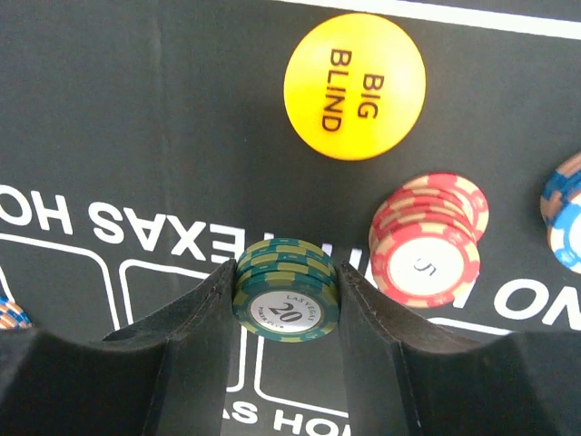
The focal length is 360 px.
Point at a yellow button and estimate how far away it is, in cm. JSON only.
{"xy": [356, 74], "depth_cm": 12.1}
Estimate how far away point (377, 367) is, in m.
0.08
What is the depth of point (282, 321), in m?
0.13
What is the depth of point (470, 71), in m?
0.12
